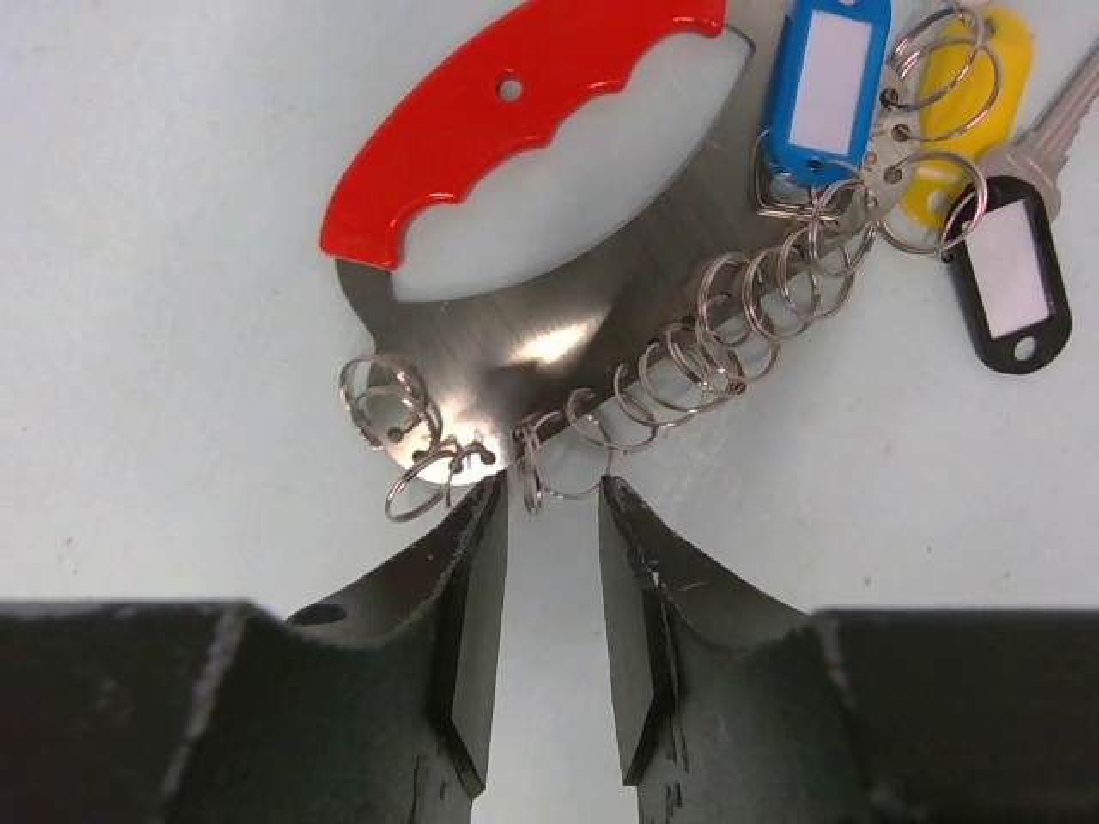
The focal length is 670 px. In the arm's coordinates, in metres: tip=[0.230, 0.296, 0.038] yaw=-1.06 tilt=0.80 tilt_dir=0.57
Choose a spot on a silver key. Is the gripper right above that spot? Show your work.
Silver key: at (1036, 158)
Going straight down, the gripper lands at: (560, 471)
Gap right in the image ≈ 0.116 m
Gap up in the image ≈ 0.076 m
Image right, in the arm's axes = (cos(yaw), sin(yaw)) = (cos(-1.06), sin(-1.06)) = (0.489, -0.872)
Image up, in the arm's axes = (-sin(yaw), cos(yaw)) = (0.872, 0.489)
Move = gap right × image right + gap up × image up = 0.116 × (0.489, -0.872) + 0.076 × (0.872, 0.489) = (0.123, -0.064) m
Goal = tip + move = (0.230, 0.296) + (0.123, -0.064) = (0.353, 0.232) m
Length of the move = √(0.123² + (-0.064)²) = 0.139 m
Lined up (within 0.02 m)? 0.139 ≥ 0.02, so no
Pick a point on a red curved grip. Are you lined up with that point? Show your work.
Red curved grip: at (570, 50)
Going straight down, the gripper lands at: (560, 471)
Gap right in the image ≈ 0.003 m
Gap up in the image ≈ 0.102 m
Image right, in the arm's axes = (cos(yaw), sin(yaw)) = (cos(-1.06), sin(-1.06)) = (0.489, -0.872)
Image up, in the arm's axes = (-sin(yaw), cos(yaw)) = (0.872, 0.489)
Move = gap right × image right + gap up × image up = 0.003 × (0.489, -0.872) + 0.102 × (0.872, 0.489) = (0.090, 0.047) m
Goal = tip + move = (0.230, 0.296) + (0.090, 0.047) = (0.320, 0.343) m
Length of the move = √(0.090² + 0.047²) = 0.102 m
Lined up (within 0.02 m)? 0.102 ≥ 0.02, so no
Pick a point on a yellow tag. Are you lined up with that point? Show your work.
Yellow tag: at (940, 181)
Going straight down, the gripper lands at: (560, 471)
Gap right in the image ≈ 0.093 m
Gap up in the image ≈ 0.072 m
Image right, in the arm's axes = (cos(yaw), sin(yaw)) = (cos(-1.06), sin(-1.06)) = (0.489, -0.872)
Image up, in the arm's axes = (-sin(yaw), cos(yaw)) = (0.872, 0.489)
Move = gap right × image right + gap up × image up = 0.093 × (0.489, -0.872) + 0.072 × (0.872, 0.489) = (0.108, -0.046) m
Goal = tip + move = (0.230, 0.296) + (0.108, -0.046) = (0.338, 0.250) m
Length of the move = √(0.108² + (-0.046)²) = 0.117 m
Lined up (within 0.02 m)? 0.117 ≥ 0.02, so no
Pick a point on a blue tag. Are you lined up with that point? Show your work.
Blue tag: at (833, 38)
Going straight down, the gripper lands at: (560, 471)
Gap right in the image ≈ 0.066 m
Gap up in the image ≈ 0.103 m
Image right, in the arm's axes = (cos(yaw), sin(yaw)) = (cos(-1.06), sin(-1.06)) = (0.489, -0.872)
Image up, in the arm's axes = (-sin(yaw), cos(yaw)) = (0.872, 0.489)
Move = gap right × image right + gap up × image up = 0.066 × (0.489, -0.872) + 0.103 × (0.872, 0.489) = (0.122, -0.007) m
Goal = tip + move = (0.230, 0.296) + (0.122, -0.007) = (0.352, 0.289) m
Length of the move = √(0.122² + (-0.007)²) = 0.122 m
Lined up (within 0.02 m)? 0.122 ≥ 0.02, so no
